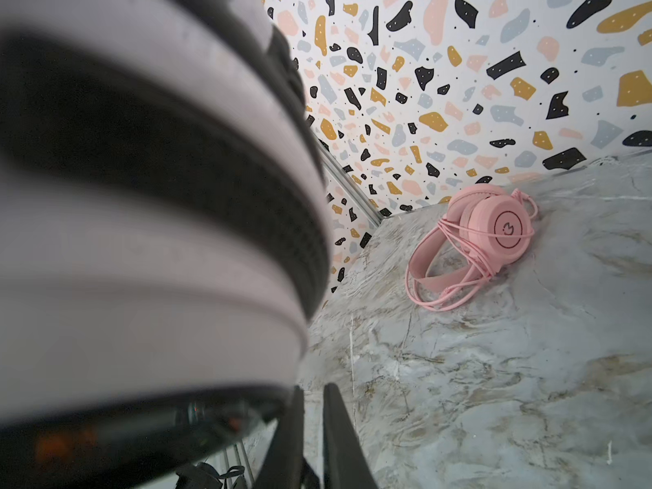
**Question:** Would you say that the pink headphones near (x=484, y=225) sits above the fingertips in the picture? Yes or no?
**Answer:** Yes

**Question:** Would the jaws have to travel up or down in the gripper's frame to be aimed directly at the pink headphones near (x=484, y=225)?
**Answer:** Down

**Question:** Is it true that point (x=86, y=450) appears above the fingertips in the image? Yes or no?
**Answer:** No

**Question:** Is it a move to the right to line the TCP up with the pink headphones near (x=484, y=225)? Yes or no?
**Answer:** Yes

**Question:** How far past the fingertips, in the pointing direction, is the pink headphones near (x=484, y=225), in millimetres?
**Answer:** Approx. 303 mm

